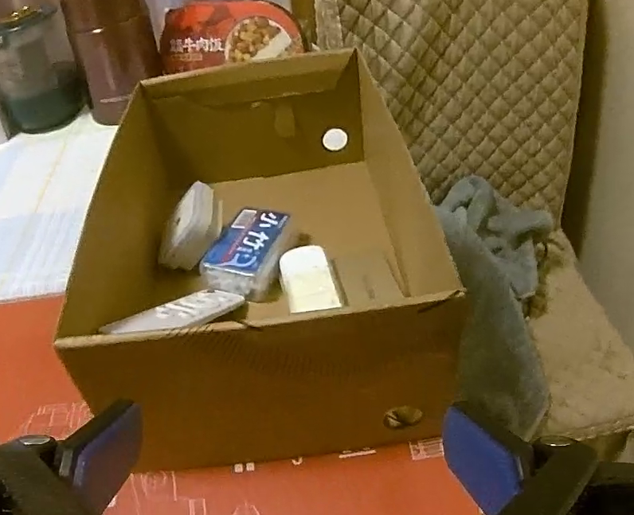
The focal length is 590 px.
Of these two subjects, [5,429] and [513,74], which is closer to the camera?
[5,429]

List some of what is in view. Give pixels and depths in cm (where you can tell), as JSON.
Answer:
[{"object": "grey-blue towel", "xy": [502, 236], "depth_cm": 84.5}, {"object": "green glass jar", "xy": [33, 68]}, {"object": "open cardboard box", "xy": [136, 164], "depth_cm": 49.4}, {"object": "blue-labelled clear case", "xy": [248, 251]}, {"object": "white block", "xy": [309, 279], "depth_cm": 45.8}, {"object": "round white container", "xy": [188, 224], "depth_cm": 48.2}]

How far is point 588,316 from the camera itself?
2.785ft

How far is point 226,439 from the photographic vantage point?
347 millimetres

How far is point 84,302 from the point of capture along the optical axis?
0.34m

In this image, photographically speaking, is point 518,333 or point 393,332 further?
point 518,333

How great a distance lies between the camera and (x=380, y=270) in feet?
1.57

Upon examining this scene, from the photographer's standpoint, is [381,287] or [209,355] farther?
[381,287]

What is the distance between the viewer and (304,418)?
1.115ft

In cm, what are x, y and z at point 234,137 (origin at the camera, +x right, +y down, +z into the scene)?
(-8.1, -11.9, 58.1)

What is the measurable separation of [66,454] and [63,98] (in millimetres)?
772

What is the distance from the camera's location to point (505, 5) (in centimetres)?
77.9

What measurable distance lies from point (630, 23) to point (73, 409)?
2.935 ft

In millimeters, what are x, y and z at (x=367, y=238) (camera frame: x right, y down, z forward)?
(45, -17, 530)

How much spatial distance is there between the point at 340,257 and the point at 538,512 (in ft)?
1.41

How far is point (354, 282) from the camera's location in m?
0.47

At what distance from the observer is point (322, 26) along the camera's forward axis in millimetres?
779

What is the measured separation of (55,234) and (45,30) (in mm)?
313
